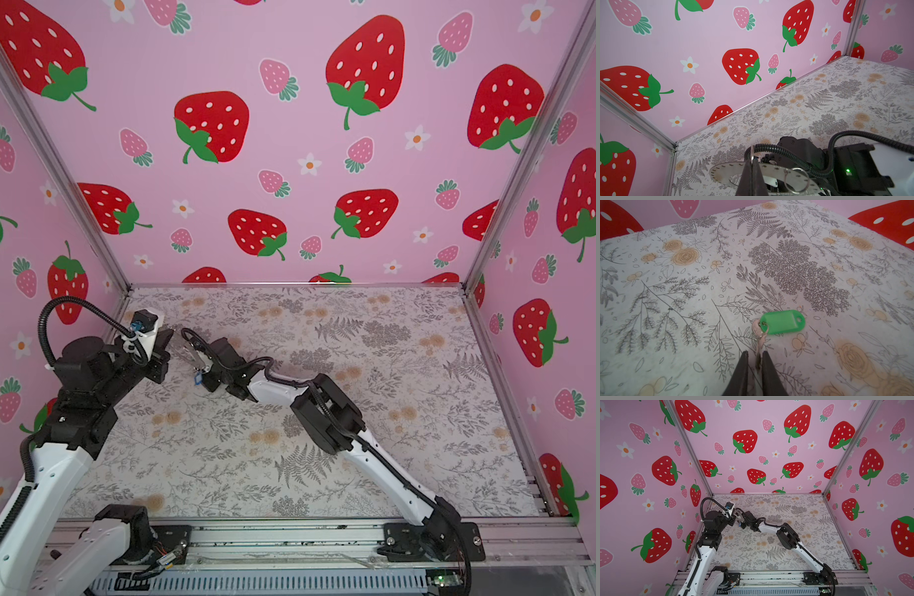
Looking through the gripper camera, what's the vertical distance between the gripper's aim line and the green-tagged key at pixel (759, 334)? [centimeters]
up 0.5
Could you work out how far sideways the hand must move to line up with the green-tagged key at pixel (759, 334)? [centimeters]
right 0.6
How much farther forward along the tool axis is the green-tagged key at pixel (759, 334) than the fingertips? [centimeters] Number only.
2.1
